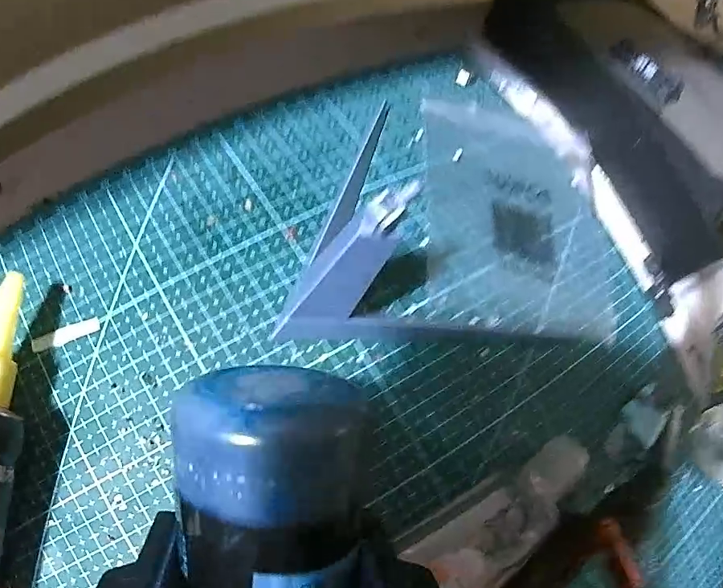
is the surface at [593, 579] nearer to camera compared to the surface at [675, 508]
yes
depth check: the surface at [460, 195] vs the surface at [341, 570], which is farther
the surface at [460, 195]
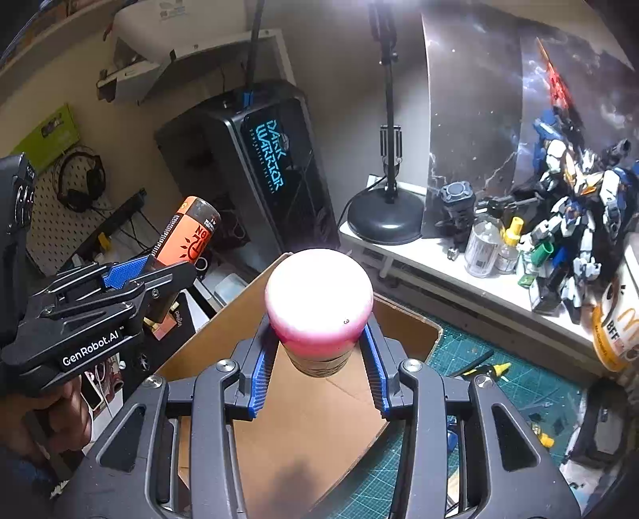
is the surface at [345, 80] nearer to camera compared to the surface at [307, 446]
no
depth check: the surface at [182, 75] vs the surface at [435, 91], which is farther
the surface at [182, 75]
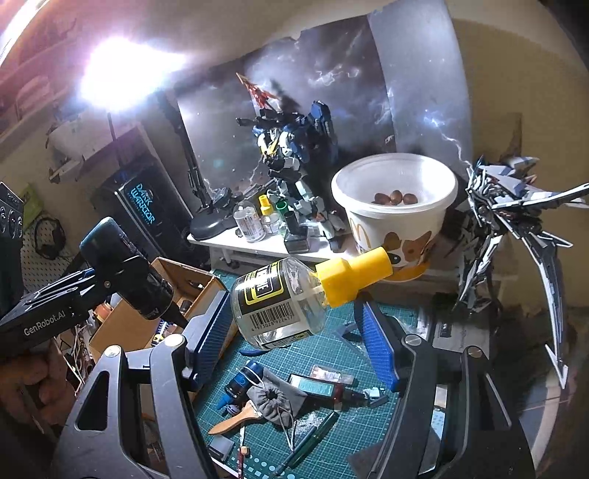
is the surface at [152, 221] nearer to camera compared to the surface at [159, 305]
no
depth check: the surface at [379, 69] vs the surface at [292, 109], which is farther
the surface at [292, 109]
